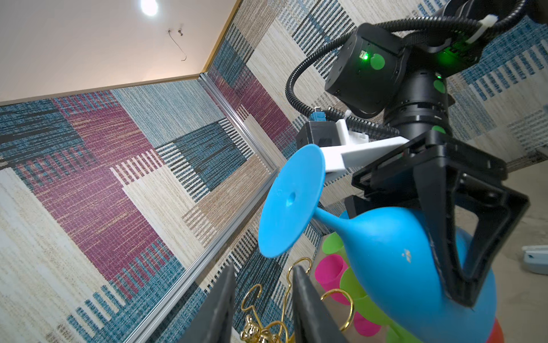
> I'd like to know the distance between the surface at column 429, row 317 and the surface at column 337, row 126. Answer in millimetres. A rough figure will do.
~134 millimeters.
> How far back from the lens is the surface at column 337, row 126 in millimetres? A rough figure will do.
~165 millimeters.
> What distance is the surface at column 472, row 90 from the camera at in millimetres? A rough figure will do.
~539 millimeters.
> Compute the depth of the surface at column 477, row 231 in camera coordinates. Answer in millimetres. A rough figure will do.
~135 millimeters.
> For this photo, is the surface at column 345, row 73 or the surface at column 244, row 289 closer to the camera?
The surface at column 345, row 73.
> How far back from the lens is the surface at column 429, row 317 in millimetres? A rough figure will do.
~119 millimeters.
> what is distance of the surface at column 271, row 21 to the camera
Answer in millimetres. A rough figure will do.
~692 millimeters.
